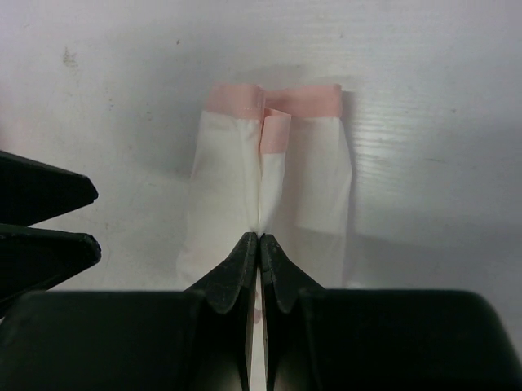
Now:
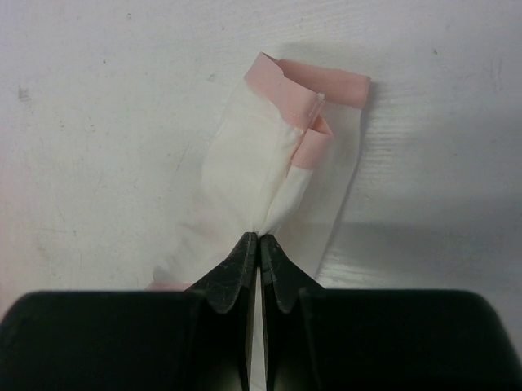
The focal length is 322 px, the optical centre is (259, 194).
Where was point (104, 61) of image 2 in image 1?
[178, 42]
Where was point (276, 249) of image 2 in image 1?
on the gripper
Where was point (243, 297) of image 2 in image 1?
on the gripper
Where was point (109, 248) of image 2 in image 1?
[146, 252]
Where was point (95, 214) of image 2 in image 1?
[135, 212]
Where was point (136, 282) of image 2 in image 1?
hidden
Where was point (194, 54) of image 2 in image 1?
[297, 59]
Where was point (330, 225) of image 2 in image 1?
hidden
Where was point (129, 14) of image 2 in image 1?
out of view
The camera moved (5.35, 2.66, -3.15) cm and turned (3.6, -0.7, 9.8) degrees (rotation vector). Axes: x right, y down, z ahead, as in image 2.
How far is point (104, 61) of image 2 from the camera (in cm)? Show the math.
Match in image 1: (178, 42)
Lens distortion: small
Corrected for the turn = (178, 42) rotated by (-3.6, 0.7, -9.8) degrees = (162, 81)
Shift in x = 162 − 104 = 58 px
Pixels from centre = 162 − 259 = -97 px
Depth = (focal length × move right − pixels from centre × move ahead) ÷ shift = (322 × 5.35 − (-97) × (-3.15)) ÷ 58 = (1722.7 − 305.55) ÷ 58 = 1417.15 ÷ 58 = 24.4 cm
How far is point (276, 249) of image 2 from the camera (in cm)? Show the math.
Match in image 1: it moves with the camera, so can't triangulate
Depth ≈ 11.6 cm
